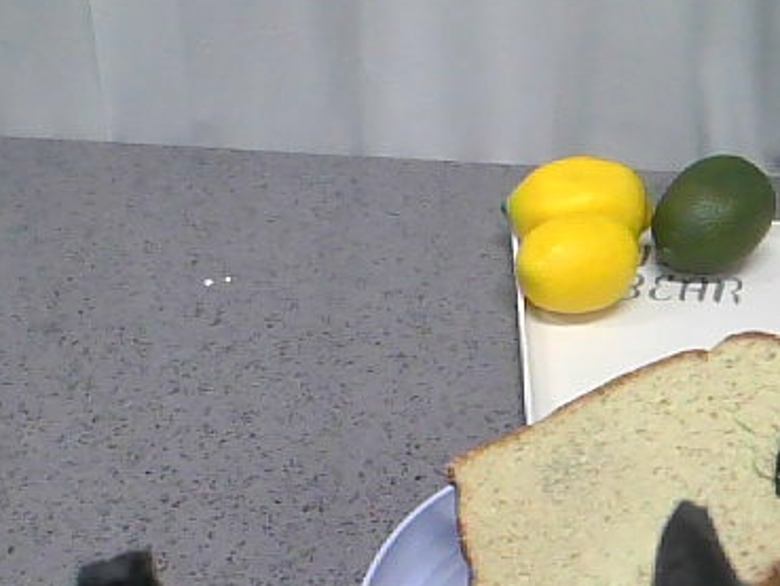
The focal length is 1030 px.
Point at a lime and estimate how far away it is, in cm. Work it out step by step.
Position in the image: (717, 208)
Endpoints: (665, 262), (757, 170)
Size in pixels = √((757 − 665)² + (262 − 170)²) = 130 px
True size ≈ 7.7 cm
Distance from the camera = focal length × true size / size in pixels = 1030 × 7.7 / 130 = 61.0 cm
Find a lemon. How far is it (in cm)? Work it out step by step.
Position in the image: (582, 257)
Endpoints: (516, 263), (637, 263)
Size in pixels = 637 − 516 = 121 px
True size ≈ 6.9 cm
Distance from the camera = focal length × true size / size in pixels = 1030 × 6.9 / 121 = 58.7 cm
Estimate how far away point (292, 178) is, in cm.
73.3
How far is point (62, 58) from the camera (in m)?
0.716
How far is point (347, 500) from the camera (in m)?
0.487
